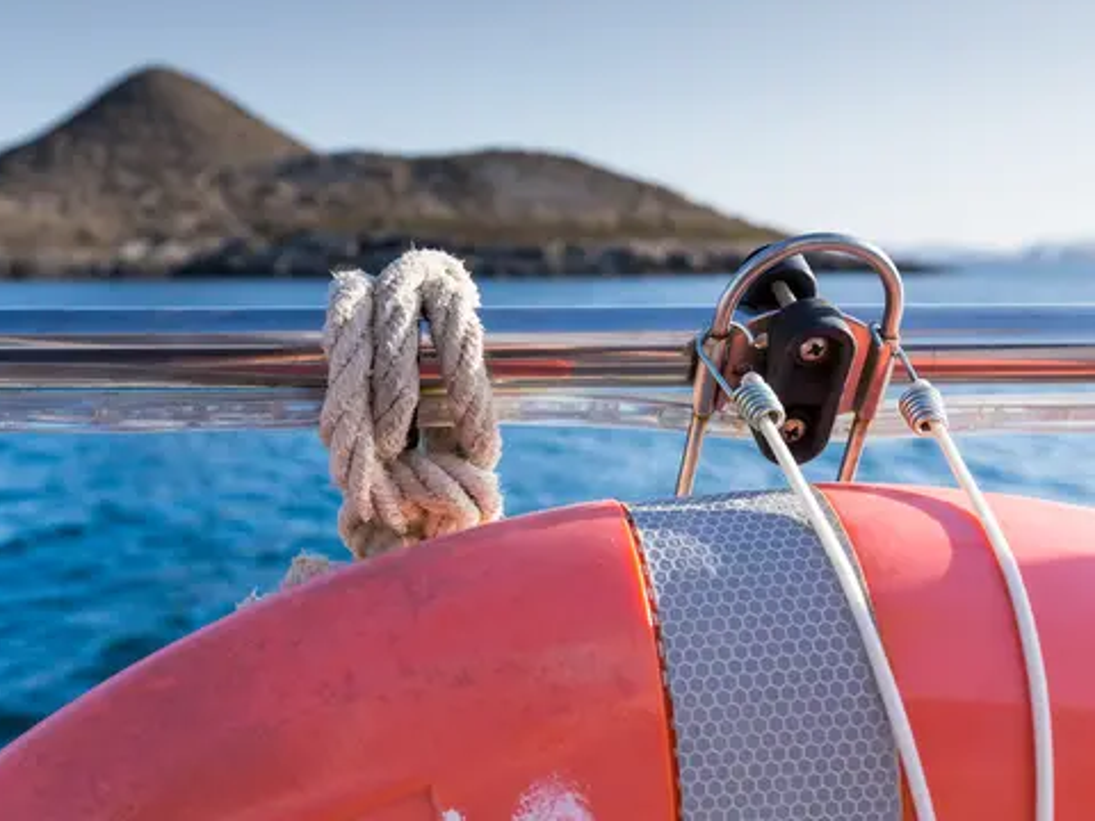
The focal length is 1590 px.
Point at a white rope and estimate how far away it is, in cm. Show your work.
Location: (391, 402)
Endpoints: (402, 256), (414, 541)
Span in pixels = √((414 − 402)² + (541 − 256)²) = 285 px
Real span ≈ 6.6 cm
Distance = focal length × real span / span in pixels = 1590 × 6.6 / 285 = 36.8 cm
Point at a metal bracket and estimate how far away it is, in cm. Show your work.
Location: (742, 350)
Endpoints: (678, 470), (899, 277)
Span in pixels = √((899 − 678)² + (470 − 277)²) = 293 px
Real span ≈ 6.8 cm
Distance = focal length × real span / span in pixels = 1590 × 6.8 / 293 = 36.9 cm
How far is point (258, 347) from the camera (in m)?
0.380
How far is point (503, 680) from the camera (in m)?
0.302
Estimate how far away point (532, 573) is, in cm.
31.3
